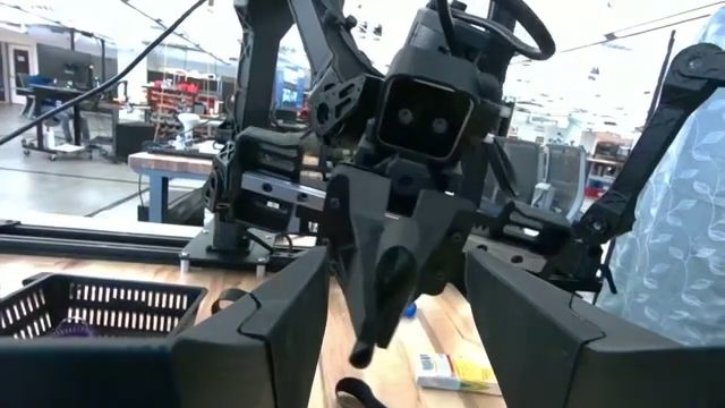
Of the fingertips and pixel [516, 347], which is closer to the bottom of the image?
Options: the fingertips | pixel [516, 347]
pixel [516, 347]
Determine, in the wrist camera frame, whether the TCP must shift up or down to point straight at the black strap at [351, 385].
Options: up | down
down
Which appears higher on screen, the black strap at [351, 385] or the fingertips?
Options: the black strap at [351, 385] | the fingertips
the fingertips
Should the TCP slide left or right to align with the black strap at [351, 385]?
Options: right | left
left
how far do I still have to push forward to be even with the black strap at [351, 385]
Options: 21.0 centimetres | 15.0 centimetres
15.0 centimetres
